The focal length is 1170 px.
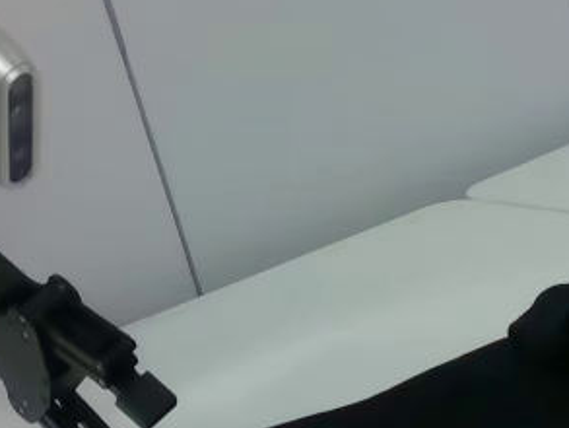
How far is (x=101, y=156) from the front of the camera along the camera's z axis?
886 mm

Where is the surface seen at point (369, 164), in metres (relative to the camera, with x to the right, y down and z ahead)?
(0.070, -0.041, 0.967)

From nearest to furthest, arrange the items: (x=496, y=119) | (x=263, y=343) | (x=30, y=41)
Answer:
(x=263, y=343) → (x=30, y=41) → (x=496, y=119)

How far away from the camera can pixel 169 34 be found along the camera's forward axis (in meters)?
0.894

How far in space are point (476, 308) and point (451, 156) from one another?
33.2 cm

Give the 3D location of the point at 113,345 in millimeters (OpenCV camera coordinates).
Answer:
(-73, 57, 509)

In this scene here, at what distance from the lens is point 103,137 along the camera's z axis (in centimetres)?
88.5

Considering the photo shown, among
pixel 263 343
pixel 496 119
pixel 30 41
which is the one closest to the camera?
pixel 263 343

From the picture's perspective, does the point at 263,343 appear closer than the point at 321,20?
Yes

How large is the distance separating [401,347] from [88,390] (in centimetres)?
20.4

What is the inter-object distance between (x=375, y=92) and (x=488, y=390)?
46.6 centimetres

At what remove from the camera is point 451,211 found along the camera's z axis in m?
0.904

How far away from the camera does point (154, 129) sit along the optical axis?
2.947 ft

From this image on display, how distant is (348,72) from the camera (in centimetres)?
95.0

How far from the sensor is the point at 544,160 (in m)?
0.977

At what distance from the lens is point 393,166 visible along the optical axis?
0.975 m

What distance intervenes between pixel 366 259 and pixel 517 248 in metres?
0.119

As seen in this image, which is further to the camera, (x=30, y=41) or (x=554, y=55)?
(x=554, y=55)

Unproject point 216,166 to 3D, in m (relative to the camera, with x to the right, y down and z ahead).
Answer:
(-0.053, -0.037, 0.919)

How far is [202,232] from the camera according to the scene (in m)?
0.921

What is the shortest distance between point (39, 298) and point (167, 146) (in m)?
0.400

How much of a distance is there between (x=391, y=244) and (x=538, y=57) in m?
0.261
